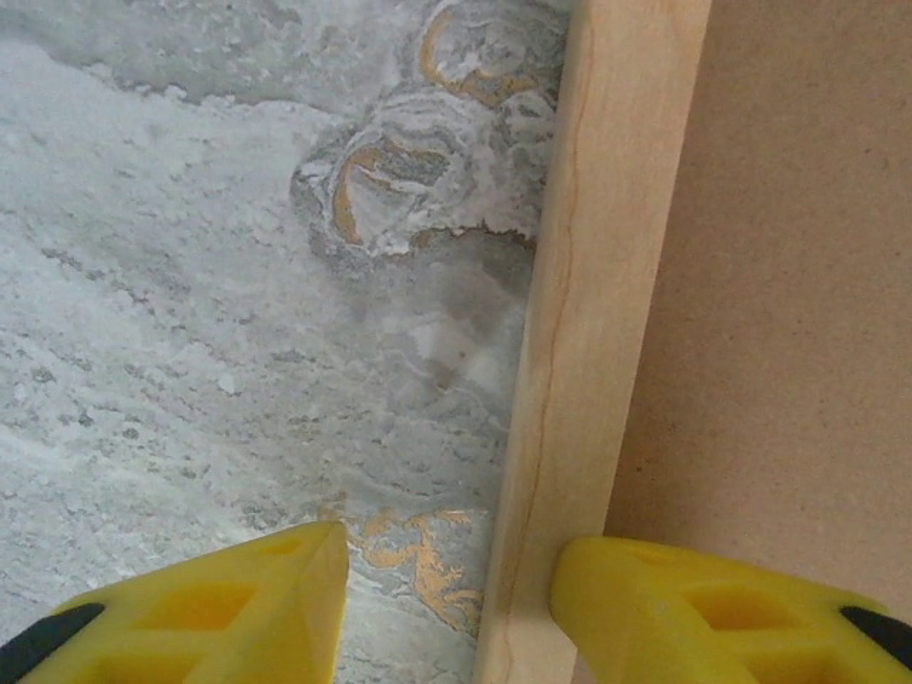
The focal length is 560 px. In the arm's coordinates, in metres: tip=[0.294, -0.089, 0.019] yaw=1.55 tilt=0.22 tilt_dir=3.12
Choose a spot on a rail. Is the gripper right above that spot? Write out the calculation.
Rail: at (599, 285)
Where the gripper would land: (470, 521)
Offset right in the picture ~ 0.018 m
Offset up in the picture ~ 0.045 m
Picture right, in the arm's axes = (cos(yaw), sin(yaw)) = (cos(1.55), sin(1.55)) = (0.021, 1.000)
Picture up, in the arm's axes = (-sin(yaw), cos(yaw)) = (-1.000, 0.021)
Move = offset right * picture right + offset up * picture up = 0.018 * (0.021, 1.000) + 0.045 * (-1.000, 0.021) = (-0.045, 0.019) m
Target = tip + move = (0.294, -0.089) + (-0.045, 0.019) = (0.249, -0.070) m
Distance to move = sqrt((-0.045)**2 + 0.019**2) = 0.049 m
Lined up (within 0.02 m)? 0.049 >= 0.02, so no
